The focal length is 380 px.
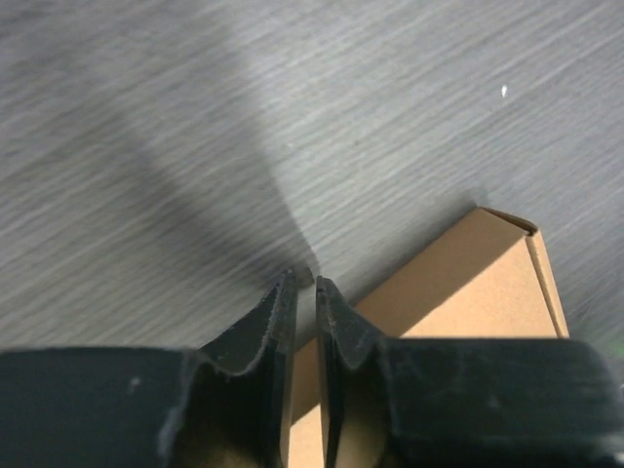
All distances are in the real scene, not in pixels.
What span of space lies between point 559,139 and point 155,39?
6.86 inches

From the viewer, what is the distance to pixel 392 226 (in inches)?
6.34

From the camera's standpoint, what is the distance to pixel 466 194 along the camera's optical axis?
16.9cm

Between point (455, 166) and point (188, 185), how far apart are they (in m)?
0.108

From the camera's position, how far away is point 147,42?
0.104 meters

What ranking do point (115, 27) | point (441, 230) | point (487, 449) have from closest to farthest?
point (487, 449) < point (115, 27) < point (441, 230)

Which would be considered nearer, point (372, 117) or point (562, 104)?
point (372, 117)

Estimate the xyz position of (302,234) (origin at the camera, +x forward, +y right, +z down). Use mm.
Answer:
(147, -4, -1)

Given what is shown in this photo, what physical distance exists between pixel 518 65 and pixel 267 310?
138 millimetres

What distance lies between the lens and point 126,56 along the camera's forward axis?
0.104m

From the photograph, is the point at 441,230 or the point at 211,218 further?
the point at 441,230

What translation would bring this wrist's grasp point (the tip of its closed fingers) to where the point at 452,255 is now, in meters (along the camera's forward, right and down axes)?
(0.012, 0.062, -0.010)

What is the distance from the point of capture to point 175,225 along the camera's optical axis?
127 millimetres

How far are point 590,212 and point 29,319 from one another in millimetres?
261

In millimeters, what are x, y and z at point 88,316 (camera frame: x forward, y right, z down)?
(129, -76, 27)

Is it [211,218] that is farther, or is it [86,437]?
[211,218]

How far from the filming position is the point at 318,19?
0.118 metres

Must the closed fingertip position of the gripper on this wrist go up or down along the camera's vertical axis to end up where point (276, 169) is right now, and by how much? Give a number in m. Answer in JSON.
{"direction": "up", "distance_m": 0.041}

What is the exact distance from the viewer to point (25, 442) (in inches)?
1.15

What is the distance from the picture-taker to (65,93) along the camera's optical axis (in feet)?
0.335

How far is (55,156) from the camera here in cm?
10.7

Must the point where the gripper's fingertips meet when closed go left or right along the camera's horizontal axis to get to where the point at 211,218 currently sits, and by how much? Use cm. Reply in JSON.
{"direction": "left", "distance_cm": 3.2}

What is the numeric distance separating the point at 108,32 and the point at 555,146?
185 millimetres

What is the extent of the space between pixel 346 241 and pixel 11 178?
111mm

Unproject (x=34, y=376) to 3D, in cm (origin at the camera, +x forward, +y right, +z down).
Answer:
(3.2, -2.4, 1.2)

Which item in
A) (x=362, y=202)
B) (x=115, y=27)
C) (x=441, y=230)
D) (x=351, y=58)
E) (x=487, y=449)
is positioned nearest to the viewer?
(x=487, y=449)

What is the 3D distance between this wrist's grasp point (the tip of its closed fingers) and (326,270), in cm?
1.3
